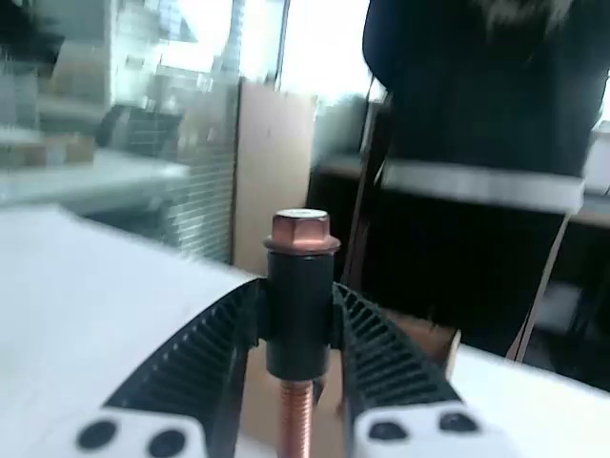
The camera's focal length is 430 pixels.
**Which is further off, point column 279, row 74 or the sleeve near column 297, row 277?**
Of point column 279, row 74 and the sleeve near column 297, row 277, the camera is farther from point column 279, row 74.

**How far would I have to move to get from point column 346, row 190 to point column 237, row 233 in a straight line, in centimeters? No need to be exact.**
The distance of point column 346, row 190 from point column 237, row 233 is about 72 centimeters.

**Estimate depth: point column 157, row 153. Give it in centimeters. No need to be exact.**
The camera is separated from point column 157, row 153 by 98 centimeters.

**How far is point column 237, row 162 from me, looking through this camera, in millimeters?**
The estimated depth of point column 237, row 162 from the camera is 1147 millimeters.

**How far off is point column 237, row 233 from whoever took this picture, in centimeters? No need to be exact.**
The range from the camera to point column 237, row 233 is 120 centimeters.

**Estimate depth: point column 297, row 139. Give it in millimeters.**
The range from the camera to point column 297, row 139 is 1394 millimeters.

